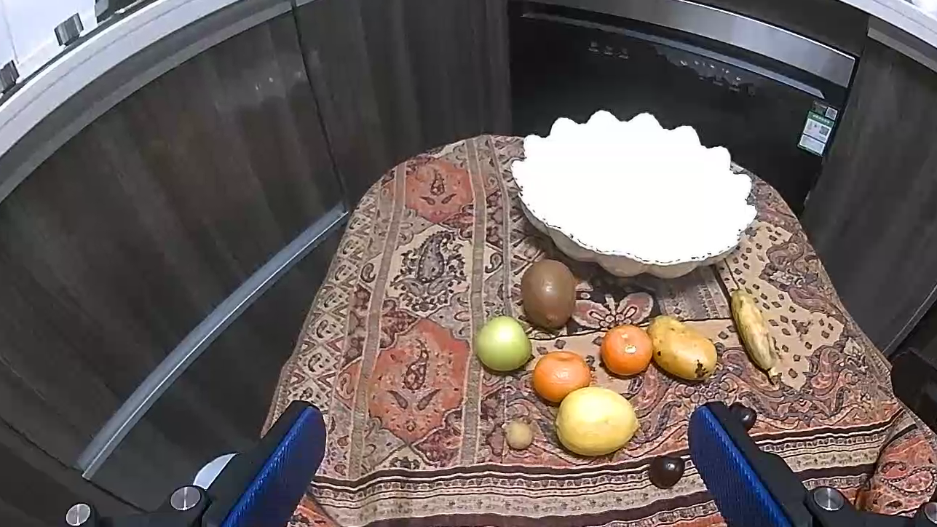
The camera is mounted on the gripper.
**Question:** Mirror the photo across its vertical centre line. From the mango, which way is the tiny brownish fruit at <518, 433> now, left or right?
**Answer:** right

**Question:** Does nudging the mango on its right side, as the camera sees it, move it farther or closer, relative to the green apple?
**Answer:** closer

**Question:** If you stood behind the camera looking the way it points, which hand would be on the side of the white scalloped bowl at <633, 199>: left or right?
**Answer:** right

